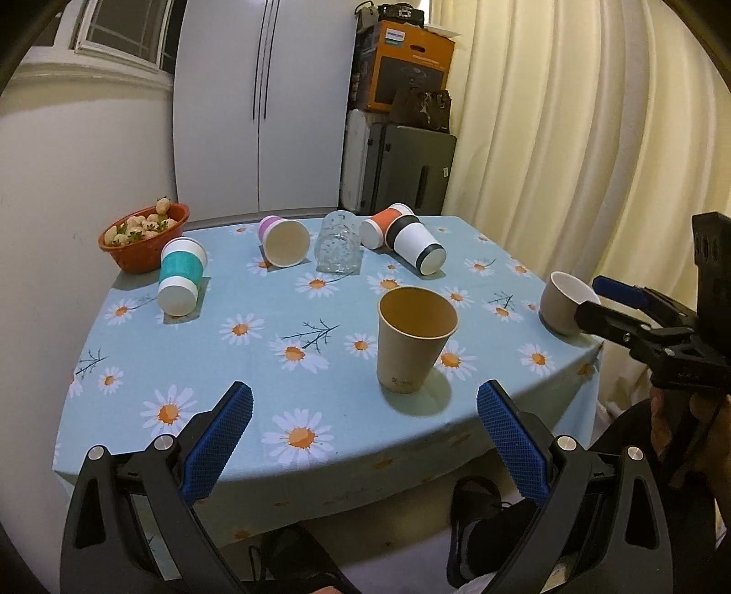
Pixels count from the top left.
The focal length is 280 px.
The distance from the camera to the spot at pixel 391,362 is 244 millimetres.
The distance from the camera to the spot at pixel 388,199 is 1283 millimetres.
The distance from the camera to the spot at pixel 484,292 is 439 millimetres.
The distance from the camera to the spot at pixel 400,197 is 1281 millimetres.
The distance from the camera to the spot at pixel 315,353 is 298 millimetres.
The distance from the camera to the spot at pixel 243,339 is 299 millimetres.
